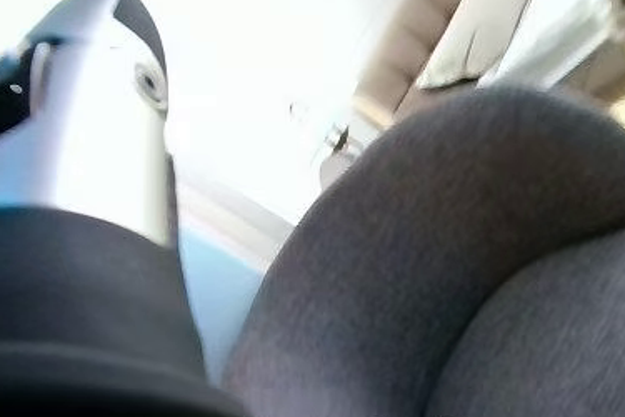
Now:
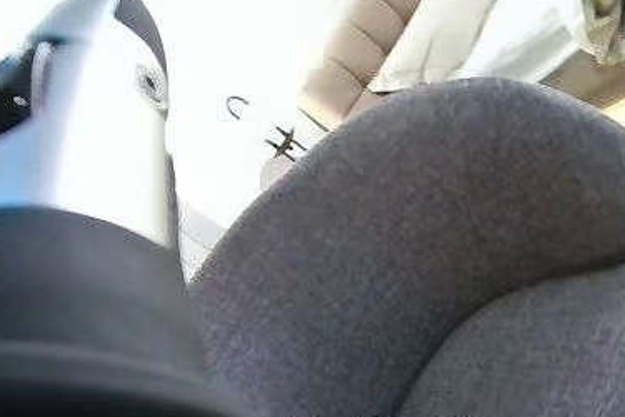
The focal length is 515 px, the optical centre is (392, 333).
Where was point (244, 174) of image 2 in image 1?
[304, 172]
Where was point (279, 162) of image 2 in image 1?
[336, 160]
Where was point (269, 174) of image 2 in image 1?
[327, 171]
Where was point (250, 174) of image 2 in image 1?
[311, 171]
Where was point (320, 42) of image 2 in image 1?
[369, 46]
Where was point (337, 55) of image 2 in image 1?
[386, 56]
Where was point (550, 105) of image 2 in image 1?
[553, 104]
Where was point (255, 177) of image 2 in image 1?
[316, 174]
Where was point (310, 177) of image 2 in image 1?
[365, 173]
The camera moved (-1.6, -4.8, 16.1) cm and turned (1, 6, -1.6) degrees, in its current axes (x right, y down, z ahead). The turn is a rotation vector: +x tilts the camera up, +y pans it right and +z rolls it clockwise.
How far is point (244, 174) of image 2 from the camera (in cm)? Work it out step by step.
Match in image 1: (304, 172)
Lens distortion: small
Without the rotation = (304, 172) rotated by (-1, -6, 1.6) degrees = (252, 175)
Shift in x = 252 - 244 = 8 px, too small to triangulate
Estimated depth ≈ 168.9 cm
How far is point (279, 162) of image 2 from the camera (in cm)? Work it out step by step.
Match in image 1: (336, 160)
Lens distortion: small
Without the rotation = (336, 160) rotated by (-1, -6, 1.6) degrees = (286, 165)
Shift in x = 286 - 279 = 7 px, too small to triangulate
Estimated depth ≈ 171.9 cm
